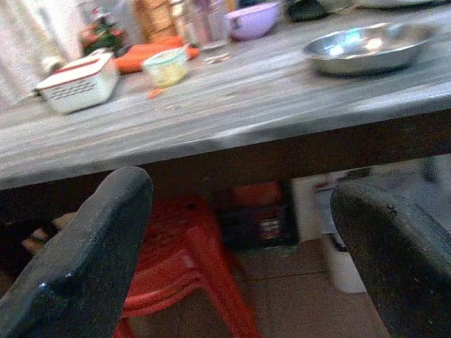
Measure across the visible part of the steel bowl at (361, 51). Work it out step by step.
True size ~ 13.6 cm
Opposite edges: (310, 61), (429, 38)
Size in the image = sqrt((429 - 310)**2 + (61 - 38)**2) = 121 px
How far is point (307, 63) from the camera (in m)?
0.422
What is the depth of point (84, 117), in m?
0.457
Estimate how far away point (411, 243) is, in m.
0.065
